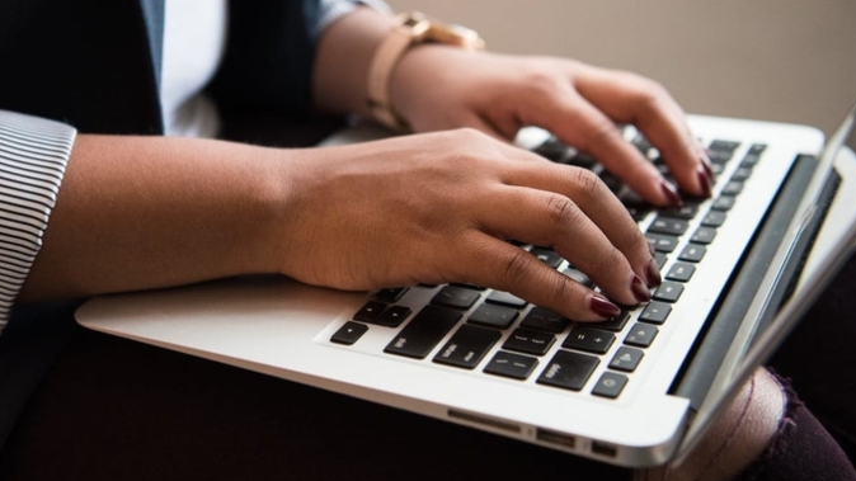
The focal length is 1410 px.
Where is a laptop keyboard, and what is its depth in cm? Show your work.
Pixel: (540, 330)
Opposite edges: (334, 342), (763, 150)
Size in pixels = √((763 − 334)² + (342 − 150)²) = 470 px
Real size ≈ 21.3 cm
Distance from the camera = focal length × real size ÷ size in pixels = 1410 × 21.3 ÷ 470 = 63.9 cm
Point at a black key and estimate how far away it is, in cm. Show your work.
Pixel: (423, 333)
Opposite edges: (389, 353), (457, 310)
Size in pixels = √((457 − 389)² + (353 − 310)²) = 80 px
Real size ≈ 3.7 cm
Distance from the camera = focal length × real size ÷ size in pixels = 1410 × 3.7 ÷ 80 = 65.2 cm
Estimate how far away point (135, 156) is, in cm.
69.7
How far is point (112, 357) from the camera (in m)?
0.721
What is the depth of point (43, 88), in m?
0.786
